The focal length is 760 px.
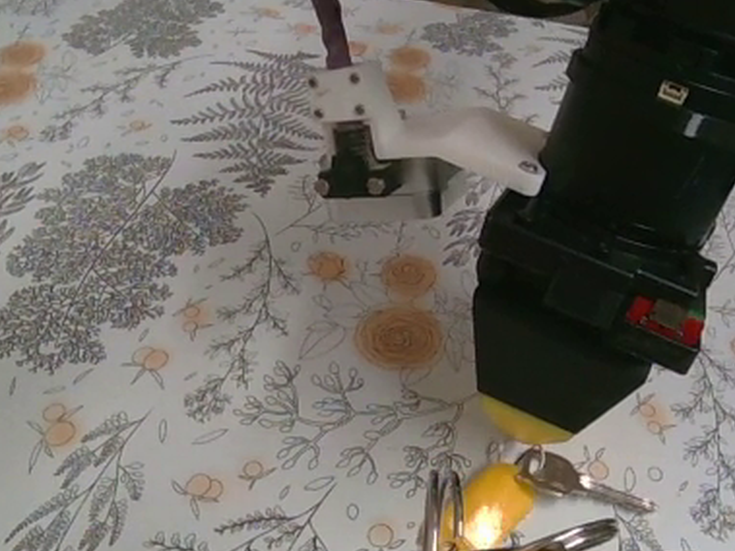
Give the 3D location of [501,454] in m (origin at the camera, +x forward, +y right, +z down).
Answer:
(0.289, 0.052, 0.070)

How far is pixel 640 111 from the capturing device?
19.2cm

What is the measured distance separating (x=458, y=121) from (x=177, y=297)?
0.572 feet

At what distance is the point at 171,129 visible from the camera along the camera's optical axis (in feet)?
1.479

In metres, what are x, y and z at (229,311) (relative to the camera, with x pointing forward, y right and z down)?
(0.344, -0.061, 0.017)

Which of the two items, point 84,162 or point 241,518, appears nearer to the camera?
point 241,518

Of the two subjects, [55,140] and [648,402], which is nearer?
[648,402]

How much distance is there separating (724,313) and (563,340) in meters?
0.168

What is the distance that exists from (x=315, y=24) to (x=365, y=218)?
0.346 m

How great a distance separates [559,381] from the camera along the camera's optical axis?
233 mm

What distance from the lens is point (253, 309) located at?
0.345 meters

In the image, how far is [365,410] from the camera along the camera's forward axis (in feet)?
0.998

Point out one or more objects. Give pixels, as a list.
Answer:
- thin keyring (447,520)

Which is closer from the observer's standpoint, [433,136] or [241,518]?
[433,136]

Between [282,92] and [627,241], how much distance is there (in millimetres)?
325

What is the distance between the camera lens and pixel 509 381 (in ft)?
0.793

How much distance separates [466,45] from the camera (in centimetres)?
54.2

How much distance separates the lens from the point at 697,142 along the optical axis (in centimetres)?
19.0
